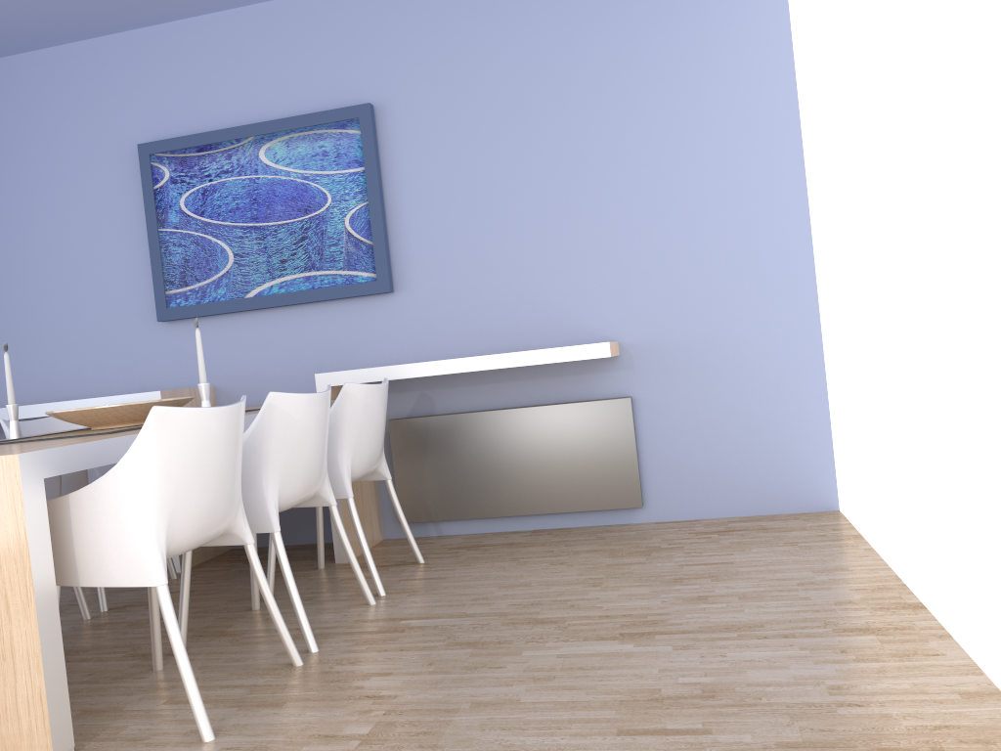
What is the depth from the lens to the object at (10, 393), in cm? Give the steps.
Edges: (5, 342), (15, 438)
Physical size across the line of sight: about 34.5 cm
Apparent size = sqrt((15 - 5)^2 + (438 - 342)^2) = 97 px
Focal length: about 870 px
Depth = focal length * physical size / apparent size = 870 * 34.5 / 97 = 309.4 cm
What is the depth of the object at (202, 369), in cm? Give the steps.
Edges: (197, 317), (205, 407)
Physical size across the line of sight: about 30.3 cm
Apparent size = sqrt((205 - 197)^2 + (407 - 317)^2) = 90 px
Depth = focal length * physical size / apparent size = 870 * 30.3 / 90 = 292.9 cm
